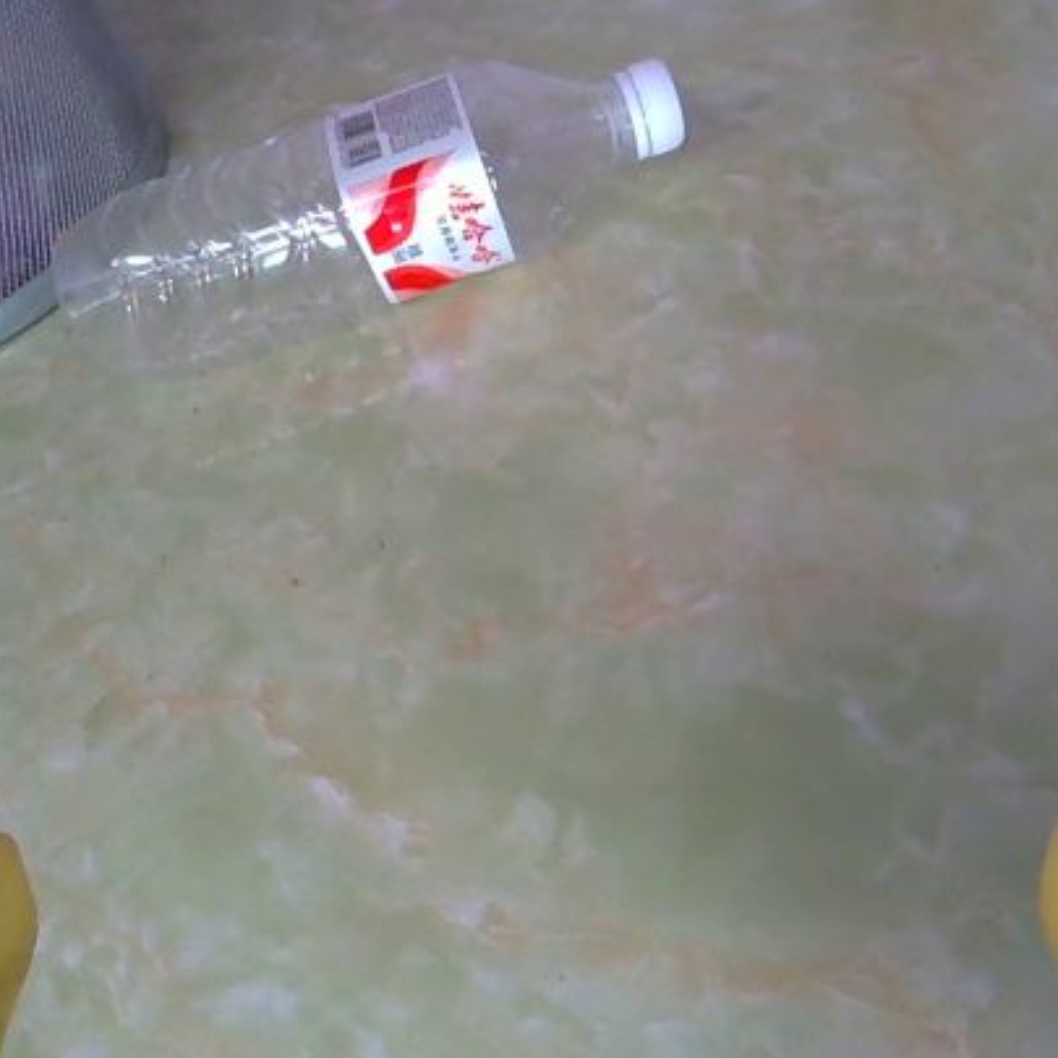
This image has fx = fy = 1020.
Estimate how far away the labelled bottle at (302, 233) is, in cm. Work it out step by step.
Physical size ≈ 22.7 cm
Endpoints: (69, 322), (675, 91)
Size in pixels = √((675 − 69)² + (322 − 91)²) = 649 px
Distance from the camera = focal length × physical size / size in pixels = 1020 × 22.7 / 649 = 35.7 cm
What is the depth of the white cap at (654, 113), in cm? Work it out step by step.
Physical size ≈ 3.0 cm
Endpoints: (641, 64), (665, 150)
Size in pixels = √((665 − 641)² + (150 − 64)²) = 89 px
Distance from the camera = focal length × physical size / size in pixels = 1020 × 3.0 / 89 = 34.4 cm
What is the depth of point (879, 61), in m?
0.393
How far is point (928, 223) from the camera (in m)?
0.342
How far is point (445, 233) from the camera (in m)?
0.347
